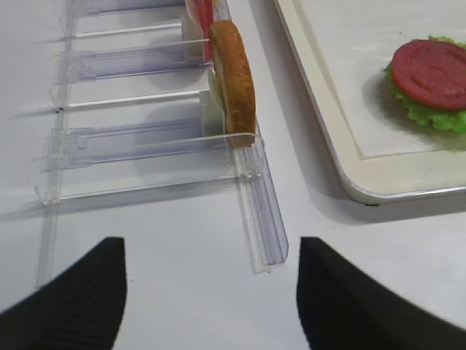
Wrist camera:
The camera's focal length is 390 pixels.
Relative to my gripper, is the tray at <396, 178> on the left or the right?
Right for the tray at <396, 178>.
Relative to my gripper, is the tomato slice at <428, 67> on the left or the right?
Right for the tomato slice at <428, 67>.
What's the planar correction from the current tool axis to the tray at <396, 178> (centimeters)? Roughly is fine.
The alignment correction needed for the tray at <396, 178> in the gripper frame is 15 centimeters right and 5 centimeters down.
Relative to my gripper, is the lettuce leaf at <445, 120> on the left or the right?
Right for the lettuce leaf at <445, 120>.
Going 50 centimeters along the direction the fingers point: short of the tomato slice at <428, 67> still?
nope
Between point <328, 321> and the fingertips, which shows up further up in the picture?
In the picture, the fingertips appear further up.
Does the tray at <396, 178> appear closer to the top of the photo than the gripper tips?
Yep.
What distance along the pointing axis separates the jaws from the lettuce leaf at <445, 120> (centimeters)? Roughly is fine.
22 centimeters more.
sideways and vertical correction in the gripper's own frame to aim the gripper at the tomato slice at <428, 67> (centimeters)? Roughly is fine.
The gripper should go 20 centimeters right and 3 centimeters up.
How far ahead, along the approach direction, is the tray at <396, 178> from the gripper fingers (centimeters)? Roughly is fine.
Looks like 20 centimeters.
